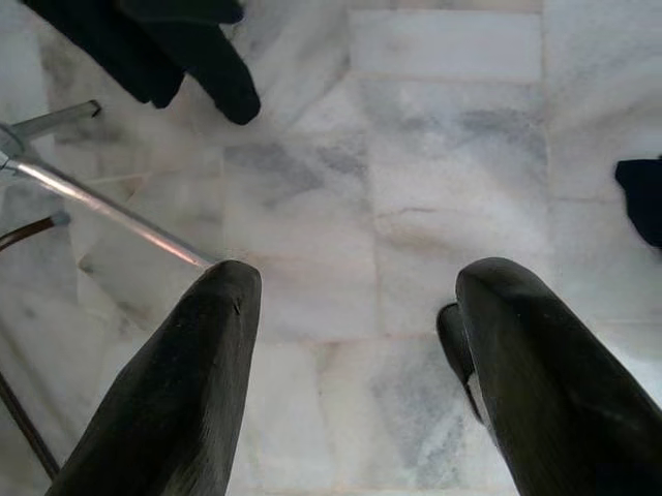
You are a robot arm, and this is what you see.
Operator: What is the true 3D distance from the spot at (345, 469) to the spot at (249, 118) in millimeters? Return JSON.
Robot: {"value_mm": 618}
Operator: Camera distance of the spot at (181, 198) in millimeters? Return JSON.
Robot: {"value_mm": 792}
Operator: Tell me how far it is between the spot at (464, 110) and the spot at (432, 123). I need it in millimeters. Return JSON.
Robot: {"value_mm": 55}
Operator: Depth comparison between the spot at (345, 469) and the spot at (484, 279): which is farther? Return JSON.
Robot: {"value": "spot at (345, 469)"}
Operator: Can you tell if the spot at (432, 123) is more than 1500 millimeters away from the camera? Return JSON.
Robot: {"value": false}
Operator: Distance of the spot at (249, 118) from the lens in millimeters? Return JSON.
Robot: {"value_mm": 742}
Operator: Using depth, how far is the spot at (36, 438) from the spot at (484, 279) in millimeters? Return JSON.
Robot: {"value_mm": 893}
